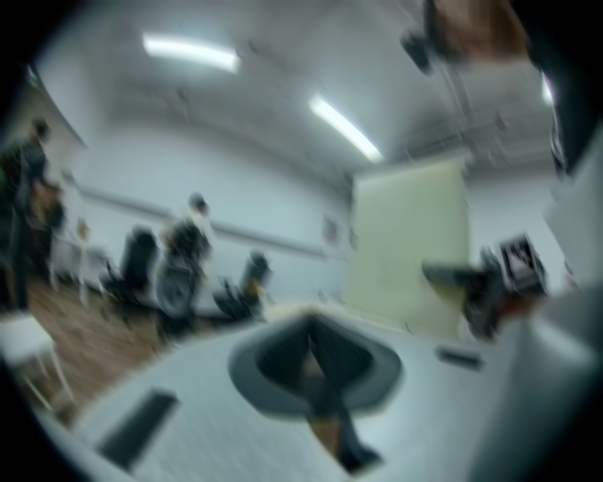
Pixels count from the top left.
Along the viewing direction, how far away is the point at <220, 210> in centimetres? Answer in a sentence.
The point at <220, 210> has a depth from the camera of 196 cm.
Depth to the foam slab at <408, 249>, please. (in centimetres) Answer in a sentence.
The distance from the camera to the foam slab at <408, 249> is 23 cm.
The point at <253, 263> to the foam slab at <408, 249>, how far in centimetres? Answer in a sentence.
A string stretched from the point at <253, 263> to the foam slab at <408, 249> would measure 222 cm.
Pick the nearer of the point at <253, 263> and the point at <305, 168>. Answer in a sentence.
The nearer to the camera, of the point at <253, 263> and the point at <305, 168>, is the point at <253, 263>.
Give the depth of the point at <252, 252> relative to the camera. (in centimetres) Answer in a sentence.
In camera coordinates, the point at <252, 252> has a depth of 228 cm.
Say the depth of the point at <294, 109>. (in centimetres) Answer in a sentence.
From the lens, the point at <294, 109> is about 169 cm away.
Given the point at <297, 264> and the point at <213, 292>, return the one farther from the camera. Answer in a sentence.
Comparing how far the point at <297, 264> and the point at <213, 292> are from the camera, the farther is the point at <297, 264>.
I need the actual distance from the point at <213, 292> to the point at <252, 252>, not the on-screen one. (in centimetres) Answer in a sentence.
The distance of the point at <213, 292> from the point at <252, 252> is about 89 cm.
